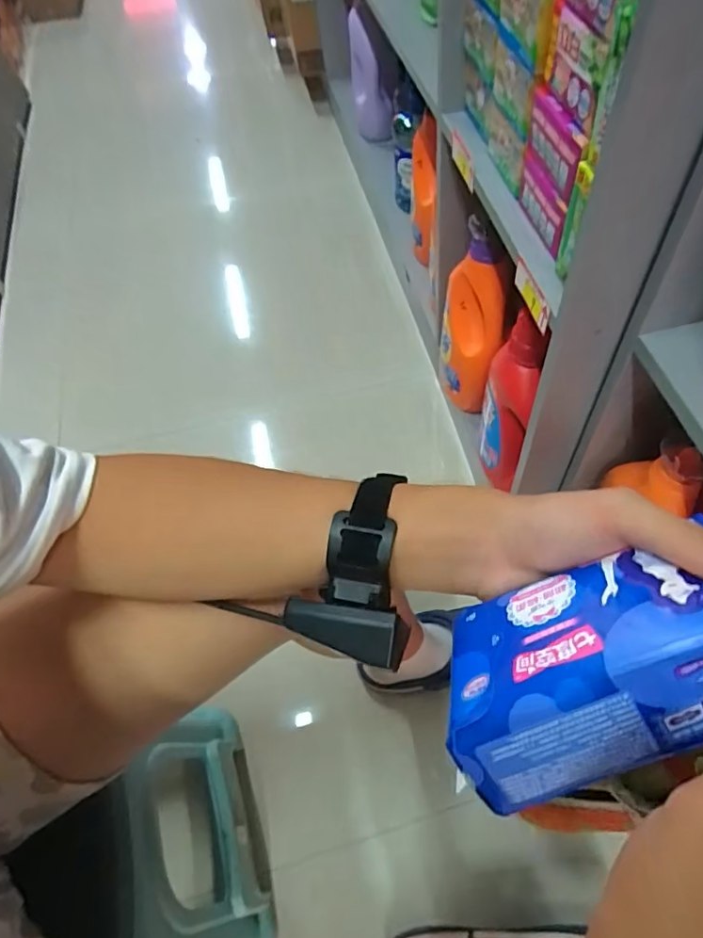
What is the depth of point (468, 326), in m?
0.821
